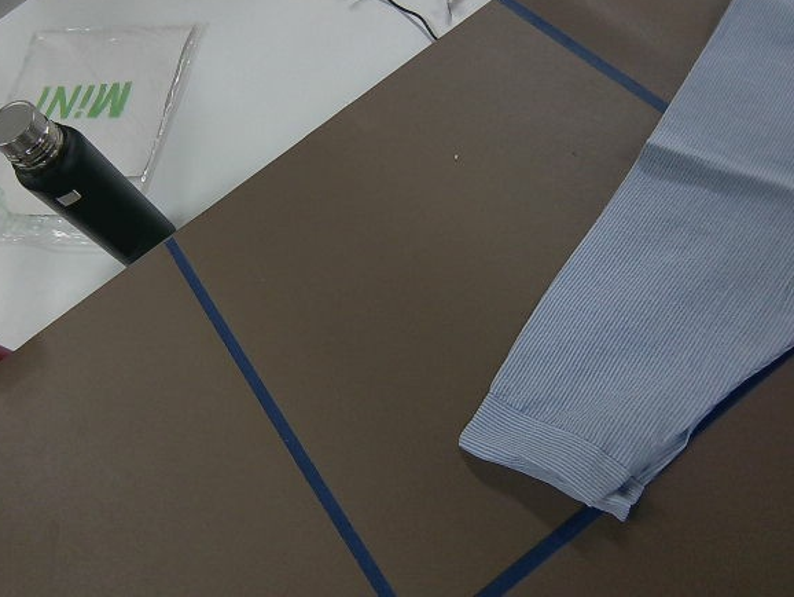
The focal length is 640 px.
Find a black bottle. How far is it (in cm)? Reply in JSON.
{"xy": [59, 167], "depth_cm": 55.9}
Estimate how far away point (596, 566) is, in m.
0.40
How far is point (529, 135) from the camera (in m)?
0.55
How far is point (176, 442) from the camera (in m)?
0.51
